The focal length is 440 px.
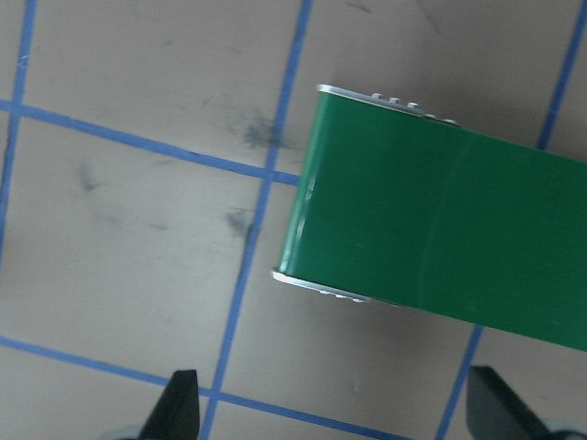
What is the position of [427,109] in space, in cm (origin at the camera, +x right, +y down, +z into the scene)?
(12.5, -10.3, 40.7)

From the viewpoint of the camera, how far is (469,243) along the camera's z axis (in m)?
0.360

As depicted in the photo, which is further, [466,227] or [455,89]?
[455,89]

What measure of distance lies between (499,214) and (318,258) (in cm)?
15.2

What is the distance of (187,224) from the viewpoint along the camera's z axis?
0.429 meters

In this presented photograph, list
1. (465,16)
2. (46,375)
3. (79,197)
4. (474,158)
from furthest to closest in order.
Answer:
1. (46,375)
2. (79,197)
3. (465,16)
4. (474,158)

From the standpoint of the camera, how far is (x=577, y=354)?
1.467 feet

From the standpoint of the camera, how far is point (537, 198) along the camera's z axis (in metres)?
0.353

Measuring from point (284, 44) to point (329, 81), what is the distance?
52 mm

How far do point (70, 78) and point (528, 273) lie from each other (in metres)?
0.439

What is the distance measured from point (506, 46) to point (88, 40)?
38.0 centimetres

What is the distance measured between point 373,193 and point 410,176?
0.032 meters

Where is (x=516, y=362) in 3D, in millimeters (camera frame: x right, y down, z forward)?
(228, 146, 449)

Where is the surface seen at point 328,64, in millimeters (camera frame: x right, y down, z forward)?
(32, -143, 401)

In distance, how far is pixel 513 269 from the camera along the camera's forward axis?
363 mm

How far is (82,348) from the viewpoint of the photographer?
45.4 centimetres

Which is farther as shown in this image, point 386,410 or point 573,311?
point 386,410

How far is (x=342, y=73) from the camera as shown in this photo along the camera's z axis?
40.2 centimetres

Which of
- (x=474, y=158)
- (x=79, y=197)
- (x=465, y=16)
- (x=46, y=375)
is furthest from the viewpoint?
(x=46, y=375)

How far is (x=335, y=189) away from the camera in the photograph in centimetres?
35.3

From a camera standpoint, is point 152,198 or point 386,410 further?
point 386,410

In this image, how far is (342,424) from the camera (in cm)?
46.5

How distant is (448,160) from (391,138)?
49 millimetres
